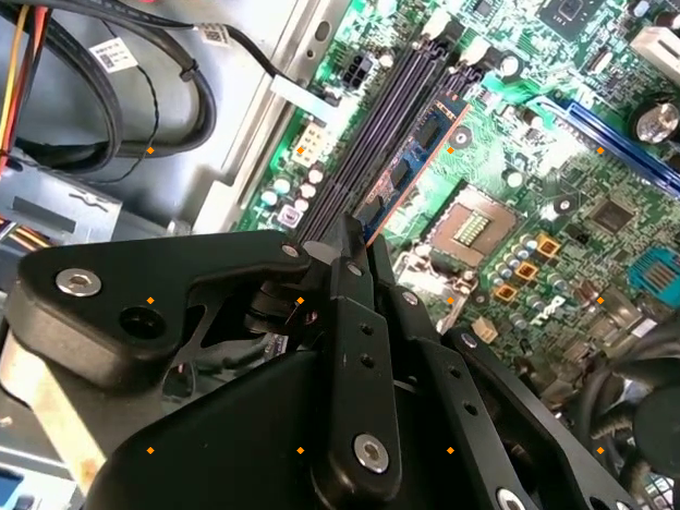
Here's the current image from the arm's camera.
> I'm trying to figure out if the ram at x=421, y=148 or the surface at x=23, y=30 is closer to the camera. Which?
ram at x=421, y=148
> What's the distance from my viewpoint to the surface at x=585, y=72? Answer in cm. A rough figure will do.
21
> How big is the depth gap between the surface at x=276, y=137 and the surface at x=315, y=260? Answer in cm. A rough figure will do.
11
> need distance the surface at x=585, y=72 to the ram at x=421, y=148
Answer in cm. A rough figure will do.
13
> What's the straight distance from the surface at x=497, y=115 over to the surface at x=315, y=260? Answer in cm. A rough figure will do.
15
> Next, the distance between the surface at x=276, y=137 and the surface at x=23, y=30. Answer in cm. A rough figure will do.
11
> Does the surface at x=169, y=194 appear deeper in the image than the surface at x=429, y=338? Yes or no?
Yes
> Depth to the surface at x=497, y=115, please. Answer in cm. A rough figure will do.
22
